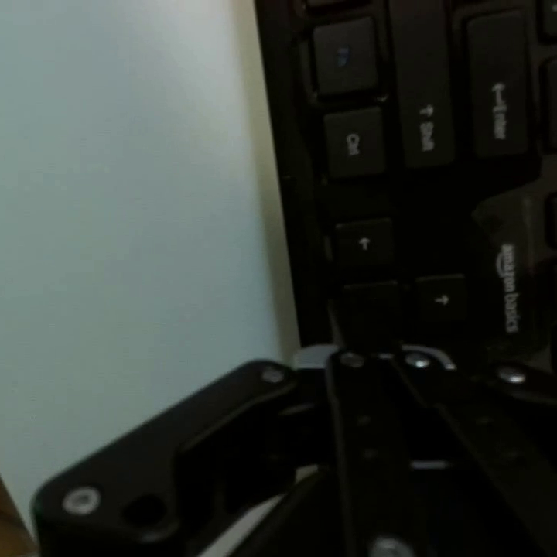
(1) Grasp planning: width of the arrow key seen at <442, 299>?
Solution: 14 mm
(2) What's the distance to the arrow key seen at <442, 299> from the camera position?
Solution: 168 mm
